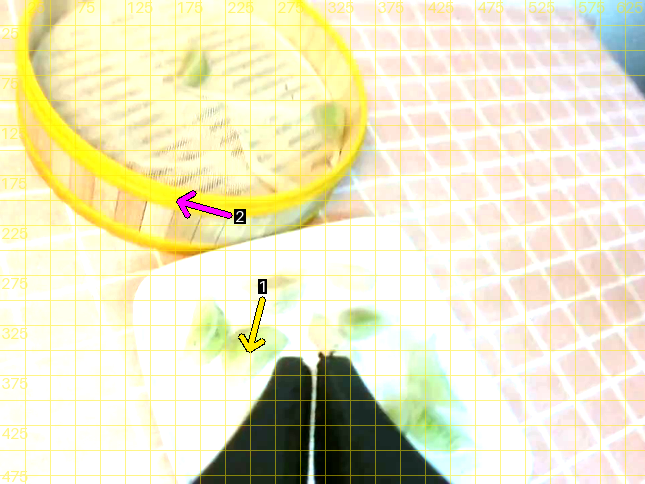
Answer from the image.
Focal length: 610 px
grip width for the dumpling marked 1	31 mm
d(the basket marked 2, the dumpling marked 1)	108 mm
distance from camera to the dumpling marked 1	405 mm
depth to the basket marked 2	390 mm
